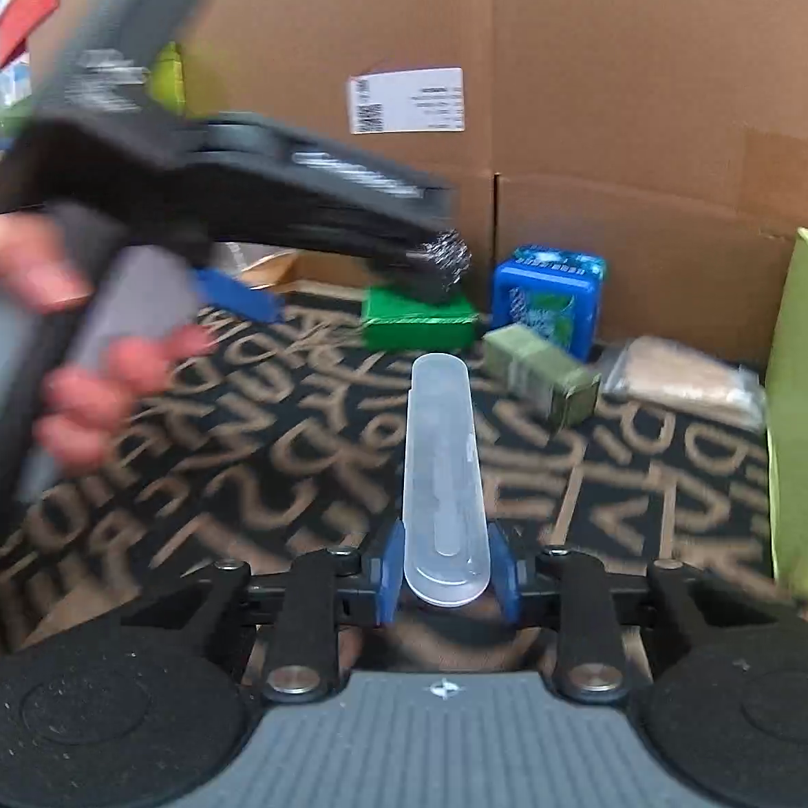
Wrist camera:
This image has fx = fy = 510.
To get to the blue mint box located at x=547, y=298, what vertical direction in the photo does the translucent plastic case located at x=444, y=470 need to move in?
1) up
2) down
Answer:
1
Does the blue mint box located at x=547, y=298 lie farther from the camera than the translucent plastic case located at x=444, y=470, or closer to it?
1) closer
2) farther
Answer:
2
Is the width of the olive-green small box located at x=540, y=374 shorter than 10 mm?
1) Yes
2) No
Answer:
2
which direction in depth does the olive-green small box located at x=540, y=374 travel to get to the translucent plastic case located at x=444, y=470: farther from the camera or closer to it?
1) closer
2) farther
Answer:
1
